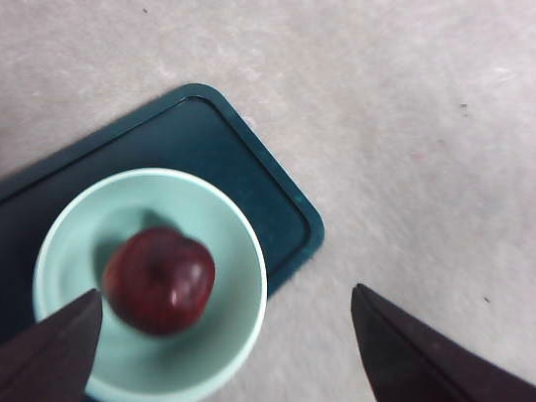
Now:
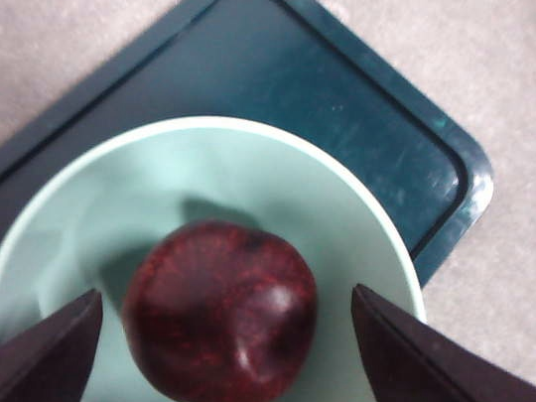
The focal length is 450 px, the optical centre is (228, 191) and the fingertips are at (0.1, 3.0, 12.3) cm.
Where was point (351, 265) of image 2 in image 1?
[236, 266]
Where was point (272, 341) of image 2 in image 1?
[190, 290]
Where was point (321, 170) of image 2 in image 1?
[226, 209]
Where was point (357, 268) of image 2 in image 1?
[238, 269]
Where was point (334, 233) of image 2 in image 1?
[229, 245]
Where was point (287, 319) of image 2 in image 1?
[199, 280]
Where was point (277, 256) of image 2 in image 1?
[197, 248]
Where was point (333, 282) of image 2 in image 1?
[225, 276]
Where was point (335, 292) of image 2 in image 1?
[225, 282]
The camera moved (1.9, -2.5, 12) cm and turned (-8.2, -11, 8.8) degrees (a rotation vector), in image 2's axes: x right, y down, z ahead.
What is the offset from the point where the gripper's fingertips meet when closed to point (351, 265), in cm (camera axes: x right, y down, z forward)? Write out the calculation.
Match in image 1: (236, 266)
Lens distortion: small
Without the rotation = (236, 266) rotated by (8.2, 11, -8.8) degrees = (330, 193)
Parallax in y = 193 − 265 = -72 px
Pixels from centre = 193 − 191 = 2 px
Depth = (focal length × move down − pixels from centre × move ahead) / parallax = (450 × (-2.5) − 2 × 12) / (-72) = (-1125 − 24) / (-72) = -1149 / (-72) = 16.0 cm
Right of the camera = (x − centre x) × depth / focal length = (351 − 228) × 16.0 / 450 = 4.4 cm
Down from the camera = (y − centre y) × depth / focal length = (265 − 191) × 16.0 / 450 = 2.6 cm
Offset = (right, down, depth) − fingertips = (4.4, 2.6, 16.0) − (0.1, 3.0, 12.3) = (4.3, -0.4, 3.7) cm
Between the fingers? no
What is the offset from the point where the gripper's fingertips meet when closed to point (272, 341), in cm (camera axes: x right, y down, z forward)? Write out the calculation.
Match in image 1: (190, 290)
Lens distortion: small
Without the rotation = (190, 290) rotated by (8.2, 11, -8.8) degrees = (287, 222)
Parallax in y = 222 − 341 = -119 px
Pixels from centre = 222 − 191 = 31 px
Depth = (focal length × move down − pixels from centre × move ahead) / parallax = (450 × (-2.5) − 31 × 12) / (-119) = (-1125 − 372) / (-119) = -1497 / (-119) = 12.6 cm
Right of the camera = (x − centre x) × depth / focal length = (272 − 228) × 12.6 / 450 = 1.2 cm
Down from the camera = (y − centre y) × depth / focal length = (341 − 191) × 12.6 / 450 = 4.2 cm
Offset = (right, down, depth) − fingertips = (1.2, 4.2, 12.6) − (0.1, 3.0, 12.3) = (1.1, 1.2, 0.3) cm
Between the fingers? maybe
